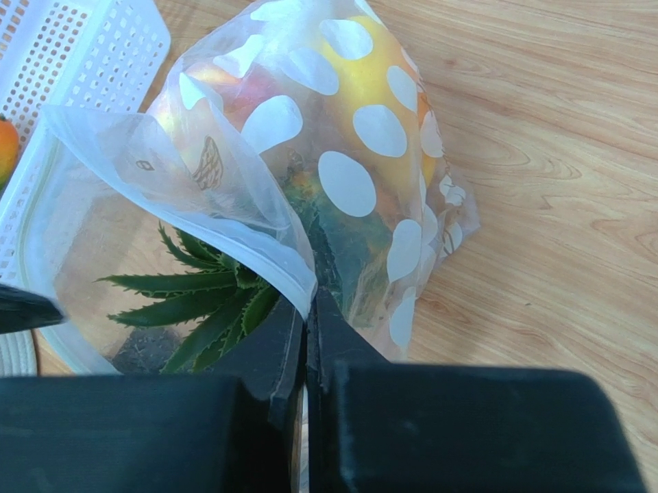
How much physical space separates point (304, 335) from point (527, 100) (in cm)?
27.6

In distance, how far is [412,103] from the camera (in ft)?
0.74

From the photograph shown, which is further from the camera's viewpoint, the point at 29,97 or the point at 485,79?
the point at 29,97

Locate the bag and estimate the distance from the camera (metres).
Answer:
[356,185], 0.179 metres

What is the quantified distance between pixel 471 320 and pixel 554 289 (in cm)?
5.4

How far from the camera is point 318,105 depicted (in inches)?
7.18

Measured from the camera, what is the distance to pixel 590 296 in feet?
0.92

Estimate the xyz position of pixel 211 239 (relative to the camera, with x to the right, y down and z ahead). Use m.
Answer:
(-0.032, -0.002, 0.117)

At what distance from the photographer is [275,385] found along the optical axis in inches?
2.76

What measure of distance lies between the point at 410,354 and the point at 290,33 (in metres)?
0.21

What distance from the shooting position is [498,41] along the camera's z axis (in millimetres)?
318

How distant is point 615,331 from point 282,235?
9.64 inches

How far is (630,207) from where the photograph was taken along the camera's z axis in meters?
0.28

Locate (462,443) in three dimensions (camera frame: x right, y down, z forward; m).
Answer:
(0.009, 0.014, 0.031)

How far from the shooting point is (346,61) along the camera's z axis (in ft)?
0.68

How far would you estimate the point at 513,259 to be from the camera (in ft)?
0.97

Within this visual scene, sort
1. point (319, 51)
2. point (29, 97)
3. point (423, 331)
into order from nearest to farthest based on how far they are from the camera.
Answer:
point (319, 51), point (423, 331), point (29, 97)

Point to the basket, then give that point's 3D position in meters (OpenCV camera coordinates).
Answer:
(7, 62), at (-0.348, -0.199, 0.453)

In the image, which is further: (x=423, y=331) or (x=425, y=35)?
(x=425, y=35)
